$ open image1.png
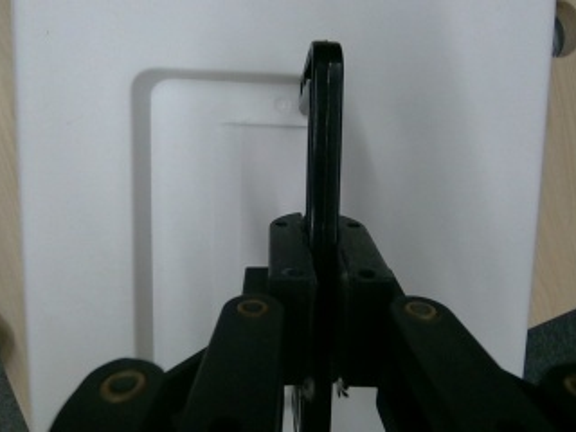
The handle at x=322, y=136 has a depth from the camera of 0.08 m.
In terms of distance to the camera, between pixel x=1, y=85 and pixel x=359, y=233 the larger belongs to pixel x=1, y=85.
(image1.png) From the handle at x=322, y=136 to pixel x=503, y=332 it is 0.10 m.
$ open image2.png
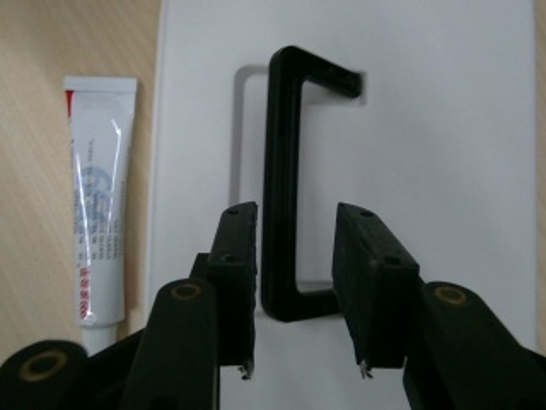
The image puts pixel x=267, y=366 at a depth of 0.17 m.
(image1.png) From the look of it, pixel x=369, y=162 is 0.12 m from the camera.
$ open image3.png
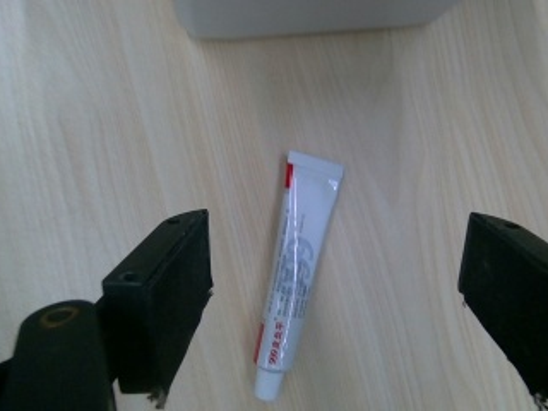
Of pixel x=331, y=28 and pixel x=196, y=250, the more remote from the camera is pixel x=331, y=28.
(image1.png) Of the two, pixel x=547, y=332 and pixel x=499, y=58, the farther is pixel x=547, y=332.
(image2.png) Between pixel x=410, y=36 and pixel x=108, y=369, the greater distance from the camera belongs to pixel x=410, y=36.
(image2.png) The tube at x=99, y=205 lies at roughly 0.16 m from the camera.
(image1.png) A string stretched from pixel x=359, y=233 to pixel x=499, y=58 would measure 0.07 m.
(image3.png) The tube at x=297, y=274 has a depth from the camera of 0.20 m.
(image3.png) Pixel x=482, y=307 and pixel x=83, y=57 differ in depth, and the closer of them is pixel x=482, y=307.
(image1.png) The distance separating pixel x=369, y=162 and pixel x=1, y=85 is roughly 0.28 m.
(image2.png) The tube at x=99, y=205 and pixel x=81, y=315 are 0.05 m apart.
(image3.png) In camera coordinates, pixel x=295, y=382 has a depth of 0.22 m.
